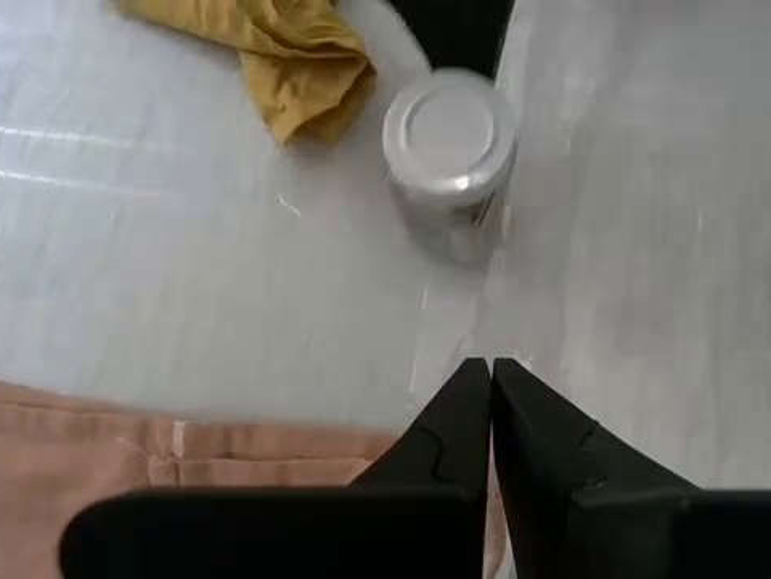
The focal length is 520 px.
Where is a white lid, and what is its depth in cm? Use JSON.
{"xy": [450, 123], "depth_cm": 17.5}
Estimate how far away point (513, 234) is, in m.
0.279
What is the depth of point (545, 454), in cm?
6.7
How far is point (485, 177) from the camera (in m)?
0.173
